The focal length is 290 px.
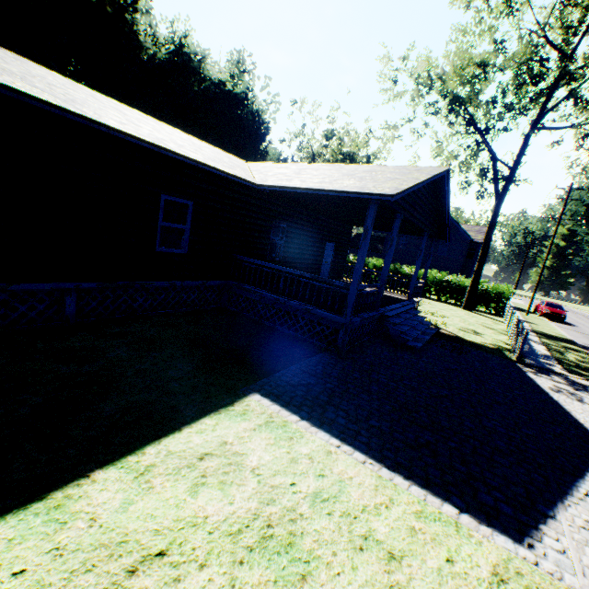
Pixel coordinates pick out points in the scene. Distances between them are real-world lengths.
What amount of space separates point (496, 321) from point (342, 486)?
21.8 meters

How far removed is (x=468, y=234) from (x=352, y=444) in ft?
129

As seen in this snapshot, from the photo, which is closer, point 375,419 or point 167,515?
point 167,515

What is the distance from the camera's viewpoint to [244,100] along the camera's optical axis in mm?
39125

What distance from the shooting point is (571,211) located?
69000 millimetres

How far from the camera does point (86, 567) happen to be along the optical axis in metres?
2.51

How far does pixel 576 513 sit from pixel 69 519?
252 inches

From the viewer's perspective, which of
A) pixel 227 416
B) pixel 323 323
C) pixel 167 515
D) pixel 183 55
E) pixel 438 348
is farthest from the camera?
pixel 183 55

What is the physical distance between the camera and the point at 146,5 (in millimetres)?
31781

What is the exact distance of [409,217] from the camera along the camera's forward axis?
10.7m

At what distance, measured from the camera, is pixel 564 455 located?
558cm

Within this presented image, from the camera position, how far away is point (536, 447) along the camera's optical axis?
5.67m

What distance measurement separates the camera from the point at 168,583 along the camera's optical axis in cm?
251

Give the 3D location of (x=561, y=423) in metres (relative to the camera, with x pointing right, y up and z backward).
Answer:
(6.21, -3.00, -6.84)

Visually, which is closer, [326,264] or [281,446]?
[281,446]

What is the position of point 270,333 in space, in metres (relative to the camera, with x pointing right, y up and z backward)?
(-0.77, -1.23, -9.30)

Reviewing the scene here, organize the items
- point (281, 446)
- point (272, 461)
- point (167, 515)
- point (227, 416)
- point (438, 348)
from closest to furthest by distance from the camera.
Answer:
point (167, 515) → point (272, 461) → point (281, 446) → point (227, 416) → point (438, 348)

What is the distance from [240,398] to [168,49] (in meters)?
42.6

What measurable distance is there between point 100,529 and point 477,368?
10.5 metres

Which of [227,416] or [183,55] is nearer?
[227,416]

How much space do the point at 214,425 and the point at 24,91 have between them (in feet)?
19.6

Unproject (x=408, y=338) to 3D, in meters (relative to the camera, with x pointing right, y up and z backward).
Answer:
(4.02, -1.55, -10.41)

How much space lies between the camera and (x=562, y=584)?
3137 mm
